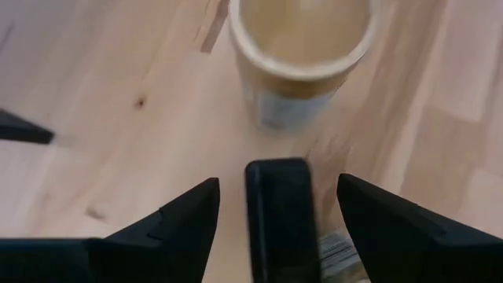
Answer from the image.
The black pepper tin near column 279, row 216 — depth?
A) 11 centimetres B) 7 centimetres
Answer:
A
